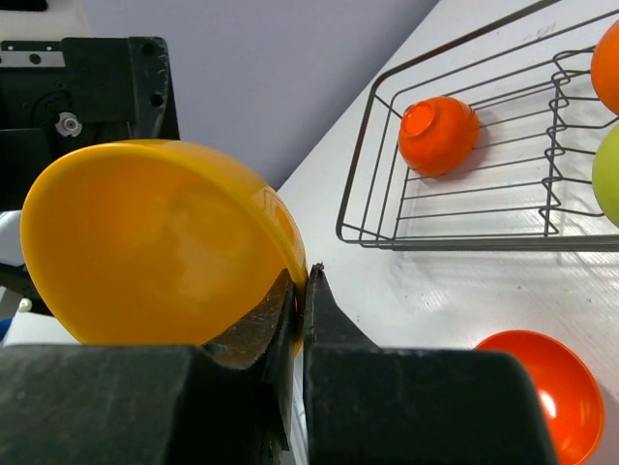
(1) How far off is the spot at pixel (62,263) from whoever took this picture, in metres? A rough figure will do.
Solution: 0.16 metres
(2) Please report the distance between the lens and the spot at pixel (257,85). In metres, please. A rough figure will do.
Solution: 0.73 metres
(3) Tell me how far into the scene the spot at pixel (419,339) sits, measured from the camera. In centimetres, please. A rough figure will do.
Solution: 47 centimetres
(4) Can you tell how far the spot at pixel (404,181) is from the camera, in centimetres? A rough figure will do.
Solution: 57 centimetres
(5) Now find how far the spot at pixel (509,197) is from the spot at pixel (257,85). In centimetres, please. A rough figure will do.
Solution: 50 centimetres
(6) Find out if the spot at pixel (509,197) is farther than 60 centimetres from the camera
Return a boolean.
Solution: False
